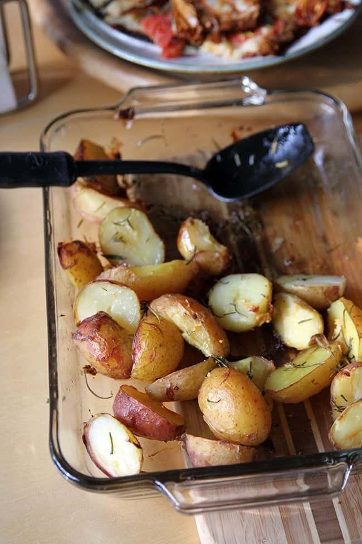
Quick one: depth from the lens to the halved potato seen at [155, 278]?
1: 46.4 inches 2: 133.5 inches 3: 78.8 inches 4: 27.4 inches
4

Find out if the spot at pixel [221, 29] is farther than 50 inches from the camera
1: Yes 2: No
2

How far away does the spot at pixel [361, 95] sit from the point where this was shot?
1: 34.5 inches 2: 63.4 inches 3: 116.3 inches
1

